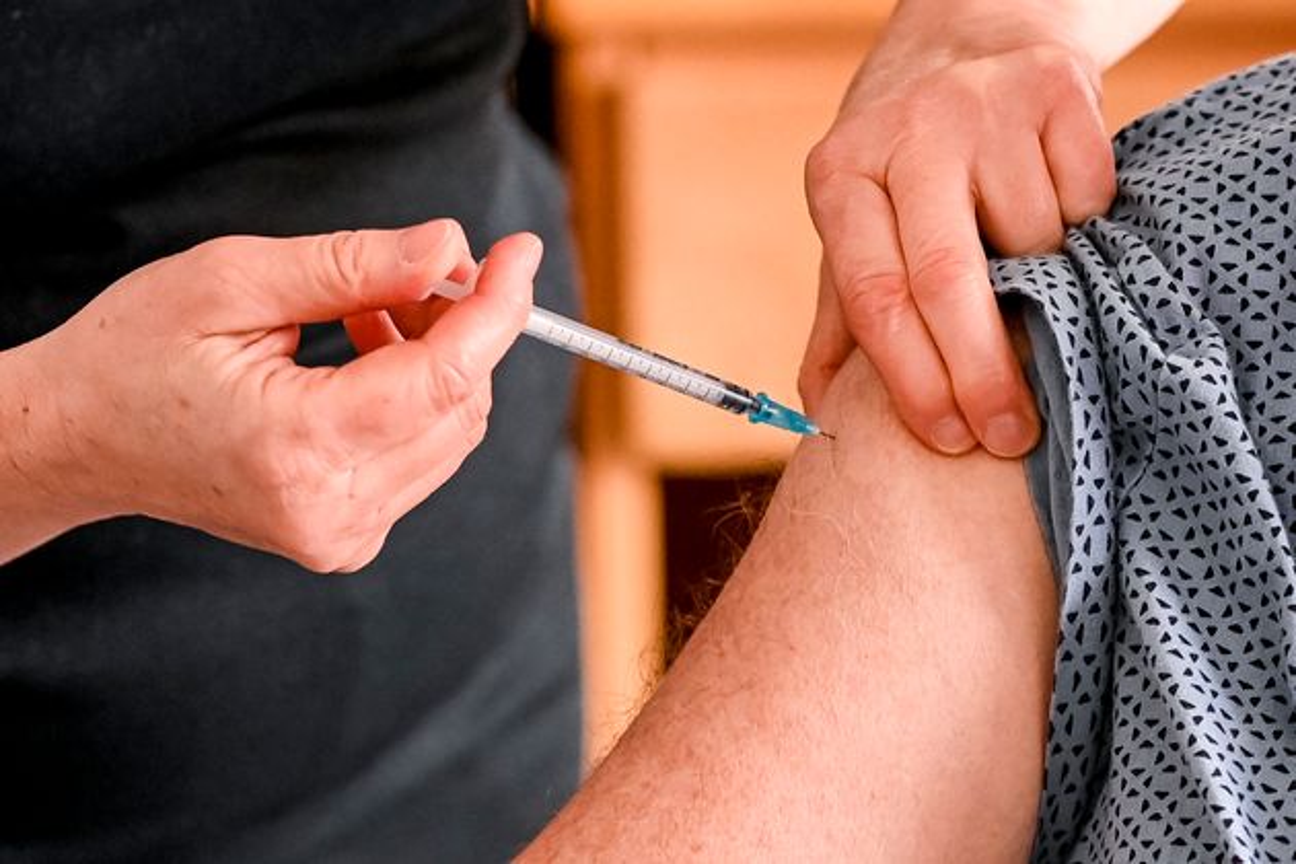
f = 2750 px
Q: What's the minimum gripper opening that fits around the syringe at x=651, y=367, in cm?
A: 0.7 centimeters
